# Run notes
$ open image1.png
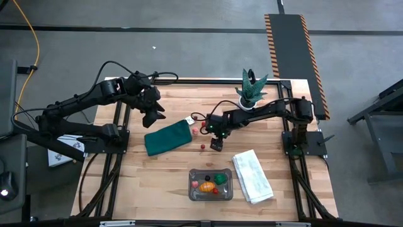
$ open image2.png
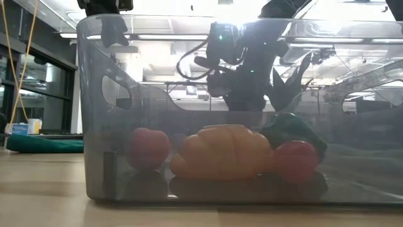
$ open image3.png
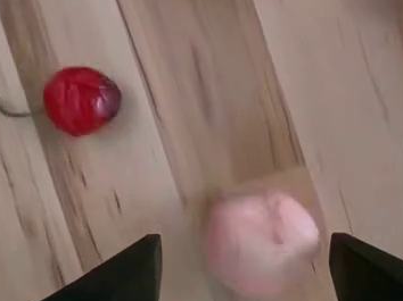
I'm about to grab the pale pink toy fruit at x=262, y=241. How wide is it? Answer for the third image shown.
~33 mm

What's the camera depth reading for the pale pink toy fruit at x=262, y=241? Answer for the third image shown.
~100 mm

